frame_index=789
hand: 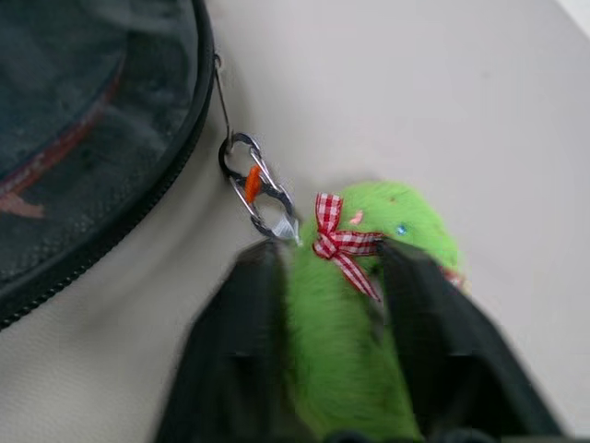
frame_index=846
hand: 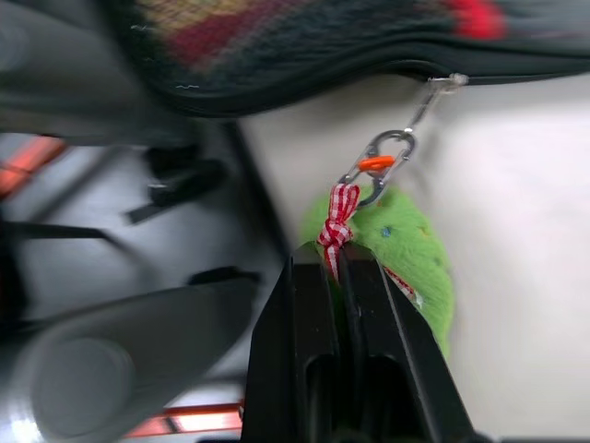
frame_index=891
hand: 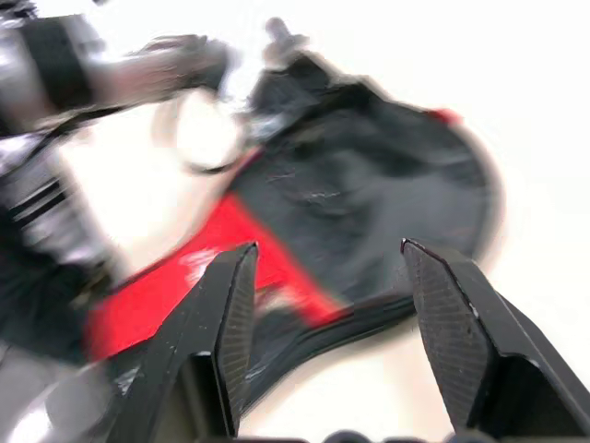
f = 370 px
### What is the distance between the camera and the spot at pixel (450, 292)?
7.6 cm

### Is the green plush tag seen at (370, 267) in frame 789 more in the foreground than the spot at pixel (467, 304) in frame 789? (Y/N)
N

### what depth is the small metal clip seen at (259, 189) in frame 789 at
11.9 cm

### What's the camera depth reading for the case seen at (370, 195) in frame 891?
25.7 cm

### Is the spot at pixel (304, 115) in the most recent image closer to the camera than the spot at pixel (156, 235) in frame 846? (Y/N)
Y

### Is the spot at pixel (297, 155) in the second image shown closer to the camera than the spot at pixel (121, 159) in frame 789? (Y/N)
N

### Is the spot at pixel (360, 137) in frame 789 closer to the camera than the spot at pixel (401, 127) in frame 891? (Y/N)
Y

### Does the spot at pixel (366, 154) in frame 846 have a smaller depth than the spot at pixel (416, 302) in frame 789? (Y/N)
N

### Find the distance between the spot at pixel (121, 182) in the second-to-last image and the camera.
82.0 cm

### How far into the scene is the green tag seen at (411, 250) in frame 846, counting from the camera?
10.4 cm

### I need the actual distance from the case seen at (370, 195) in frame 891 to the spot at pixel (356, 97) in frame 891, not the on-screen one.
9.2 cm

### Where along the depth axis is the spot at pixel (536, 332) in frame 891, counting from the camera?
6.6 cm

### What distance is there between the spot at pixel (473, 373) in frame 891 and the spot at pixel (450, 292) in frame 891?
1.6 cm

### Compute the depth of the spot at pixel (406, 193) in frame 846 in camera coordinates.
11.9 cm

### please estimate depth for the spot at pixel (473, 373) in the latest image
6.7 cm

